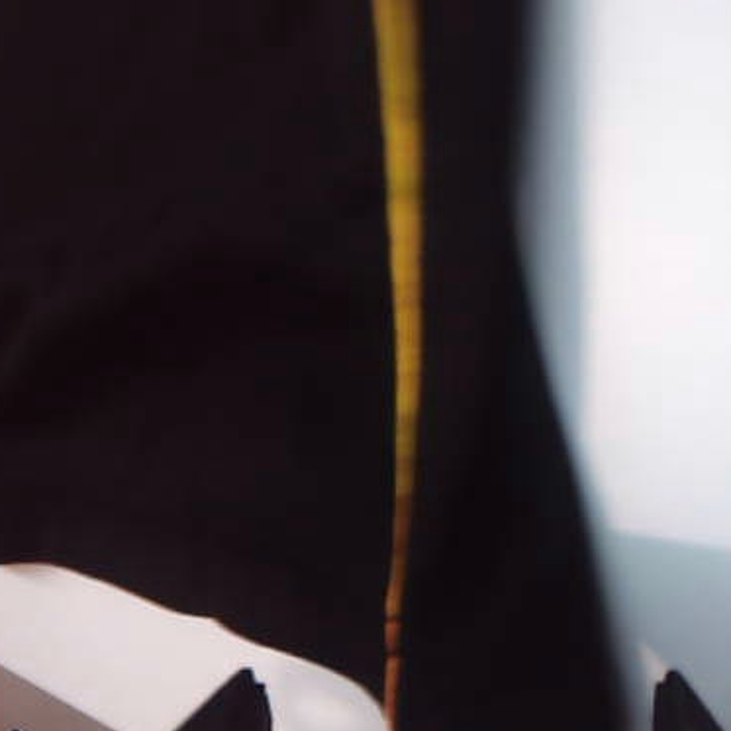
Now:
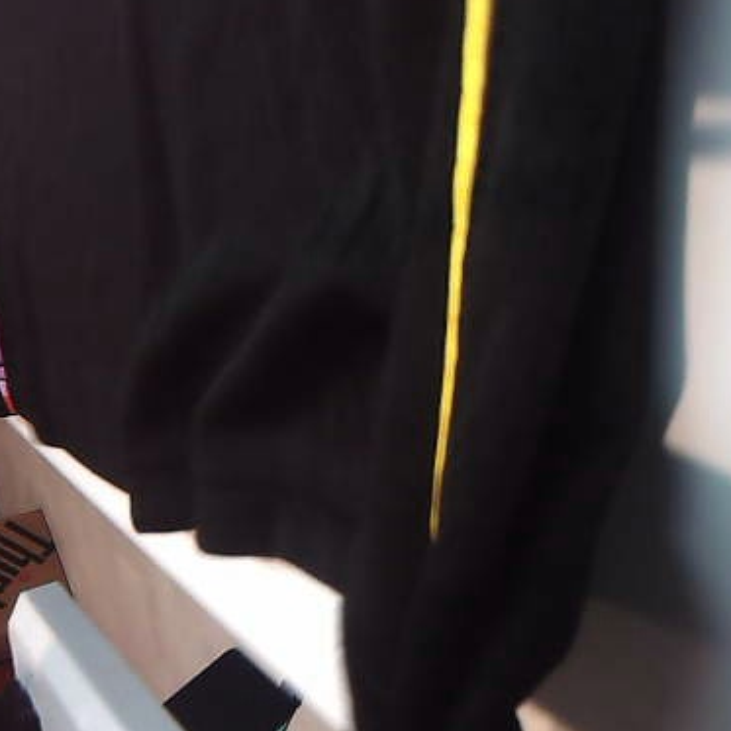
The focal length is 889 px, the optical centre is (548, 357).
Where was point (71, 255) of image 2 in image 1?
out of view
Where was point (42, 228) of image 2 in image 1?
out of view
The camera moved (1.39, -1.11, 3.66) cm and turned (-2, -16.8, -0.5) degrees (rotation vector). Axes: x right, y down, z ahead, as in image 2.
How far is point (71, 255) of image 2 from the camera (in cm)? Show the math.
Match in image 1: out of view, so can't triangulate
Depth ≈ 28.3 cm
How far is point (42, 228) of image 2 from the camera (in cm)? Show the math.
Match in image 1: out of view, so can't triangulate
Depth ≈ 30.1 cm
